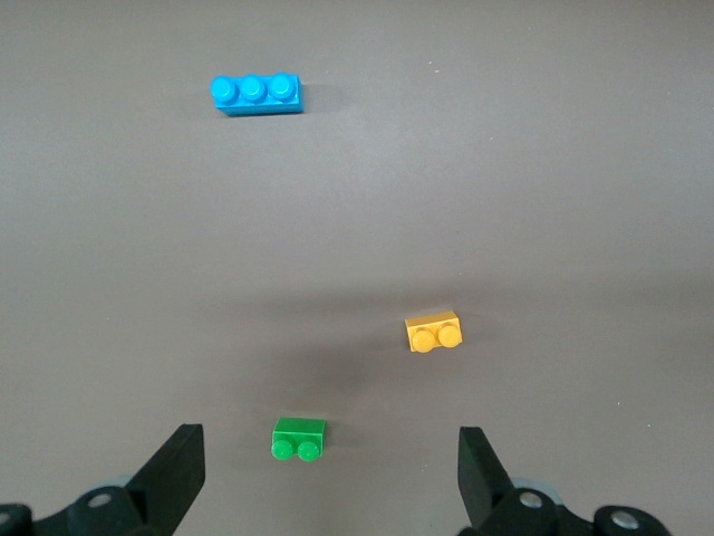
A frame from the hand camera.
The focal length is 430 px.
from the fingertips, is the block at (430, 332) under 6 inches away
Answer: no
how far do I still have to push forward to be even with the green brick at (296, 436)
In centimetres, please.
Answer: 36.2 centimetres
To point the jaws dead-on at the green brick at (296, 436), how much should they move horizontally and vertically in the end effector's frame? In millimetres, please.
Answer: left 71 millimetres, down 174 millimetres
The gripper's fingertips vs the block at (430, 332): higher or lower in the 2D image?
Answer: lower
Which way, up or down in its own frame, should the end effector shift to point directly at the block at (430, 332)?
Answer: down
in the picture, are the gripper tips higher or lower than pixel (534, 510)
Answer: higher
